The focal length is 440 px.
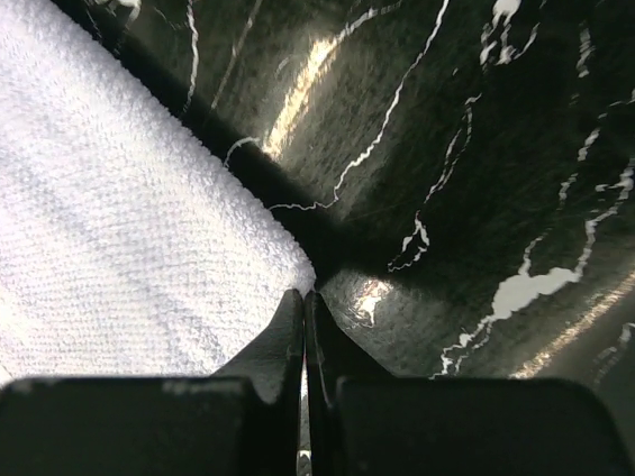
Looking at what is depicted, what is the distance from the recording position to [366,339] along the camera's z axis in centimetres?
17.1

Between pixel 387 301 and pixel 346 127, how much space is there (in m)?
0.064

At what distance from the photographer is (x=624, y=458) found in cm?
3.2

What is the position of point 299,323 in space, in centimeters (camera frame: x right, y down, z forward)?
(-0.5, 2.2, 11.2)

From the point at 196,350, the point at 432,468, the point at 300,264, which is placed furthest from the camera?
the point at 196,350

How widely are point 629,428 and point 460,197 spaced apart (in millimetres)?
95

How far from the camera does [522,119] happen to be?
0.417 feet

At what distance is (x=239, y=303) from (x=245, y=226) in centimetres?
3.2

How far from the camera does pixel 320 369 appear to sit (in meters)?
0.083

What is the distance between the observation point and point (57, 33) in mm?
161

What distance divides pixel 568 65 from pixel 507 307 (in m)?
0.075

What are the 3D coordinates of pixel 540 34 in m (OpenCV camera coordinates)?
(0.060, -0.055, 0.119)

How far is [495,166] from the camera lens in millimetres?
134

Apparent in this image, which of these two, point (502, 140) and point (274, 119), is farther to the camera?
point (274, 119)

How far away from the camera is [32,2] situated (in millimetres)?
163

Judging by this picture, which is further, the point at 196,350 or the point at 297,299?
the point at 196,350

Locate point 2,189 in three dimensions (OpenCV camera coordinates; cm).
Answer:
(-15.1, -2.3, 20.6)

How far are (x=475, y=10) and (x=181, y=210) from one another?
11.7 centimetres

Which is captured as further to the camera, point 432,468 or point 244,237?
point 244,237

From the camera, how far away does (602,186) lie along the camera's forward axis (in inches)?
4.91

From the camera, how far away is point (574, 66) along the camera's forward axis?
11.8 centimetres

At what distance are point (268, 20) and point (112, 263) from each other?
0.395 ft

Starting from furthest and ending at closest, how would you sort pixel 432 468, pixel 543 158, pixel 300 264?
pixel 300 264
pixel 543 158
pixel 432 468
